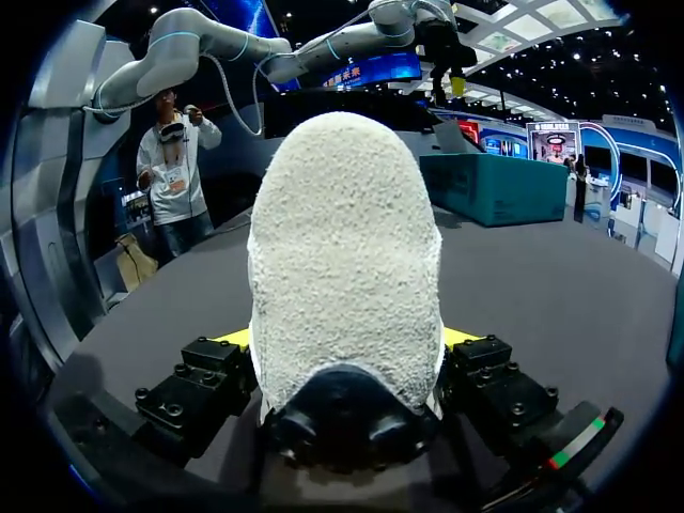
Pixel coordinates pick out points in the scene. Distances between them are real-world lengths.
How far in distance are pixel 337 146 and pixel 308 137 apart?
0.034 ft

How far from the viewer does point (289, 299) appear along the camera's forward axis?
2.52 inches

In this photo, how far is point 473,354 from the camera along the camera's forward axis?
2.57 inches

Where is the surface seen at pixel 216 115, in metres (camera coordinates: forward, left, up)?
(2.175, 1.651, 1.651)

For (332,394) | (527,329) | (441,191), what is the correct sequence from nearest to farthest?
(332,394)
(527,329)
(441,191)

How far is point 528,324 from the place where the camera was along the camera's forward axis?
0.135 metres

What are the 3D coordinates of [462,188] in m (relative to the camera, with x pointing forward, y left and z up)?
(0.448, -0.258, 0.129)

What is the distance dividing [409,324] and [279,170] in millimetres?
63

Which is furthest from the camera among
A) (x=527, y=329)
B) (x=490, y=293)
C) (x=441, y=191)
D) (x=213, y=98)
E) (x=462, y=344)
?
(x=213, y=98)

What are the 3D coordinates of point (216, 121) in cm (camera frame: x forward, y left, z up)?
(217.4, 162.8, 156.1)

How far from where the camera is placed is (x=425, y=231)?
0.229 feet

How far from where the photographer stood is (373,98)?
2281 mm

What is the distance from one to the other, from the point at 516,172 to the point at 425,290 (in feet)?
1.432

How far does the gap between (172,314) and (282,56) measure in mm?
694

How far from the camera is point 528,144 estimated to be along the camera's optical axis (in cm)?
440.9

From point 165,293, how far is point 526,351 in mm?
394

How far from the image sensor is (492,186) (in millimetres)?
348

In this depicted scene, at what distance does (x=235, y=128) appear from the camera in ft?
7.161

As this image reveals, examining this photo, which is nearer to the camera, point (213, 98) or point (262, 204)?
point (262, 204)

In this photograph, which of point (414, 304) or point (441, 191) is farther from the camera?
point (441, 191)

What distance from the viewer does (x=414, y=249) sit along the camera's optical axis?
0.223ft

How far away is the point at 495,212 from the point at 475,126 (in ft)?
19.748

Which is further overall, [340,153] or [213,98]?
[213,98]
